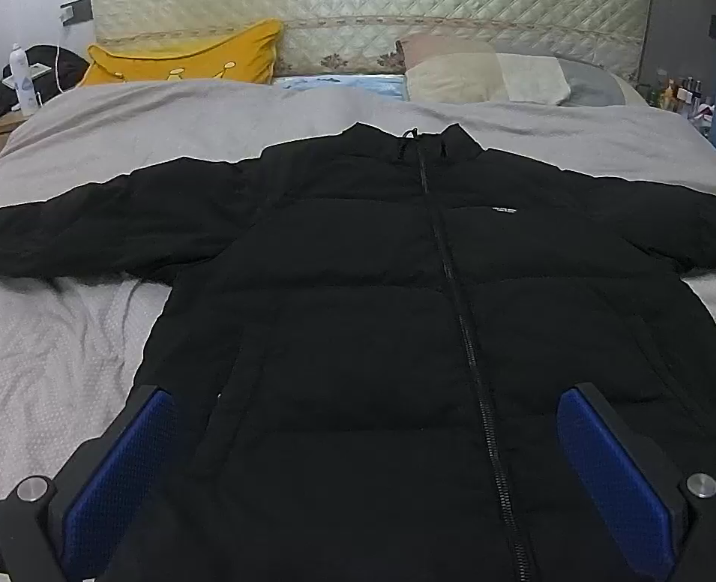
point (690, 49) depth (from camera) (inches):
43.2
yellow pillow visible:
yep
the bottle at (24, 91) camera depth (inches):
39.1
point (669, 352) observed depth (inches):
15.2
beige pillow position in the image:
(481, 79)
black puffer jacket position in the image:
(376, 331)
